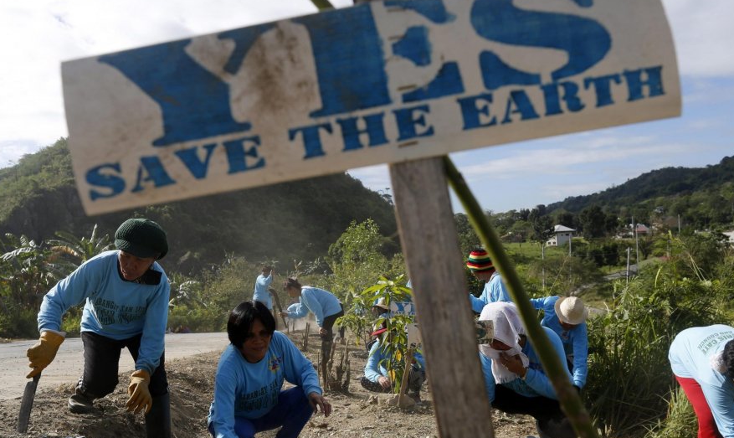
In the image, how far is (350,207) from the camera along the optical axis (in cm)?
6190

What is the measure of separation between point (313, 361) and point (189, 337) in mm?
7972

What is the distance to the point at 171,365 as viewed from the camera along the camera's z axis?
677 cm

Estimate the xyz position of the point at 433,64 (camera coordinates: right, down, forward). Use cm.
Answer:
(15, -36, 146)

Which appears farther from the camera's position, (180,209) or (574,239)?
(574,239)

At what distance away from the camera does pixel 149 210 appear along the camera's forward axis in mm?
47464

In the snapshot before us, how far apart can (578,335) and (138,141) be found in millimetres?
3680

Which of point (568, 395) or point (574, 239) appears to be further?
point (574, 239)

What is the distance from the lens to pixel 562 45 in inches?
58.6

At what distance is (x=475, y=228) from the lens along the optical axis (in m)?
1.58

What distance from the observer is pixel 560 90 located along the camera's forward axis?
4.82 ft

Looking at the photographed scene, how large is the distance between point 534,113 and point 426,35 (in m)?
0.31

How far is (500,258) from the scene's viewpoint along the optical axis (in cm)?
152

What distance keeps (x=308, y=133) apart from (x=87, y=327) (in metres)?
2.97

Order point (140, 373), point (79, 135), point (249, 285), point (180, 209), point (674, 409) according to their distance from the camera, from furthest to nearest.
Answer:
point (180, 209)
point (249, 285)
point (674, 409)
point (140, 373)
point (79, 135)

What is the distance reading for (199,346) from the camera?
12256 millimetres

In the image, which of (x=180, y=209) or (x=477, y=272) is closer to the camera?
(x=477, y=272)

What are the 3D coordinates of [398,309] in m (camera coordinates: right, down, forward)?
(0.25, 0.71, 4.97)

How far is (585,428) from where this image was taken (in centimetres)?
149

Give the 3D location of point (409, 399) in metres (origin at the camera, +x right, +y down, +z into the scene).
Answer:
(0.36, 1.51, 5.26)

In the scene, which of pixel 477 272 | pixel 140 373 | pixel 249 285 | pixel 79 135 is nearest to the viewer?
pixel 79 135

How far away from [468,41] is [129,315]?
2.92 m

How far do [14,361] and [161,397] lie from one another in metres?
7.53
